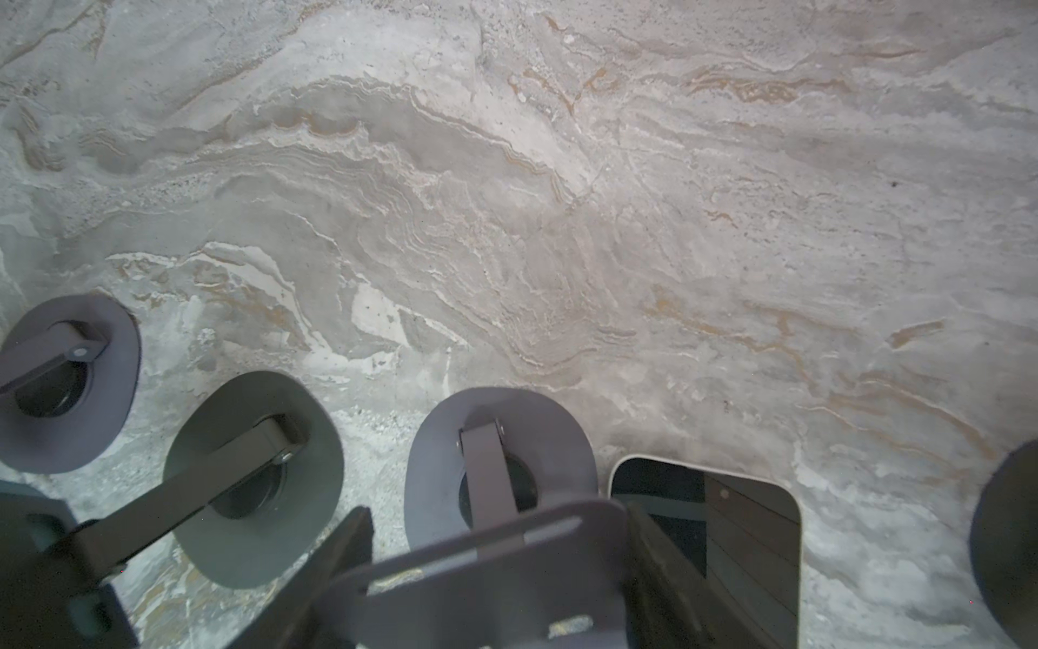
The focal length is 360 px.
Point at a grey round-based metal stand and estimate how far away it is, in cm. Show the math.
Location: (62, 415)
Endpoints: (70, 296), (70, 470)
Apparent span = 470 - 296 = 174 px
Real span ≈ 8.4 cm
Distance from the camera = focal length · real span / apparent span = 360 · 8.4 / 174 = 17.4 cm
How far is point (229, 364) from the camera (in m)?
0.178
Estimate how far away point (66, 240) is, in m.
0.201
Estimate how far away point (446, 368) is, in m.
0.169
